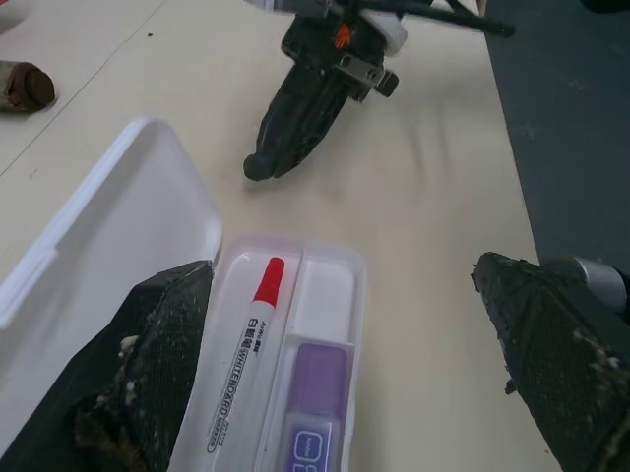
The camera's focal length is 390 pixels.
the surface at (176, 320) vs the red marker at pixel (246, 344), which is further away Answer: red marker at pixel (246, 344)
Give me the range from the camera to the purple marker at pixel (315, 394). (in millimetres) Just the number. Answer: 180
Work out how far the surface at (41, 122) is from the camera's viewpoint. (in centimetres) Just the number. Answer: 32.0
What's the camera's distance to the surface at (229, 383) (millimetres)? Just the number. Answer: 194
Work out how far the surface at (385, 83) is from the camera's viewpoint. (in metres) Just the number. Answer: 0.246
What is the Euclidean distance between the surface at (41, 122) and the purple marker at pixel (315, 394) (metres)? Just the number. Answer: 0.317
